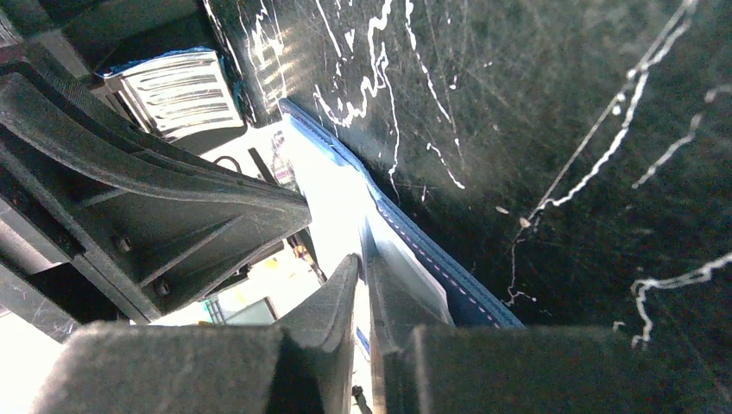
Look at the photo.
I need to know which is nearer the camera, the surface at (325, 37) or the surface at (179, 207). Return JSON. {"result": "surface at (325, 37)"}
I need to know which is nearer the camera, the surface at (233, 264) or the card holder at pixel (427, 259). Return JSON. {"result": "card holder at pixel (427, 259)"}
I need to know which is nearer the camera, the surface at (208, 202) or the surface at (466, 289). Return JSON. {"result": "surface at (466, 289)"}
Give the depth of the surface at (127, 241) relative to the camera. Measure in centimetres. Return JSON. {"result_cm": 14.5}
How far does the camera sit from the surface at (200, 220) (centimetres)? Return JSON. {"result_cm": 15.5}
